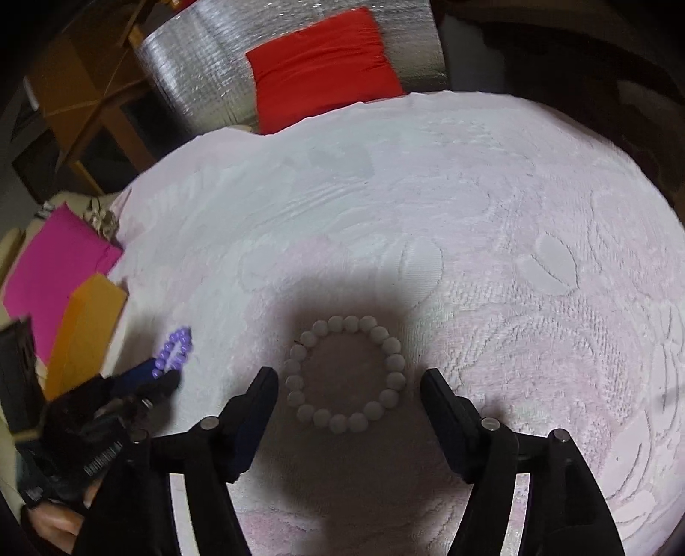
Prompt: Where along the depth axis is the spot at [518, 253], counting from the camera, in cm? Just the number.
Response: 14.4

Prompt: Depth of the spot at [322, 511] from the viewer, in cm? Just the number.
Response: 10.0

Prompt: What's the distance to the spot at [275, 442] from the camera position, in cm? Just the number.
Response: 12.7

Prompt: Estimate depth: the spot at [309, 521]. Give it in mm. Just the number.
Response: 98

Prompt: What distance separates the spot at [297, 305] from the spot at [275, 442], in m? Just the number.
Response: 0.087

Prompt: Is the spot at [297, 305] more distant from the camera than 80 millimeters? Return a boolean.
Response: true

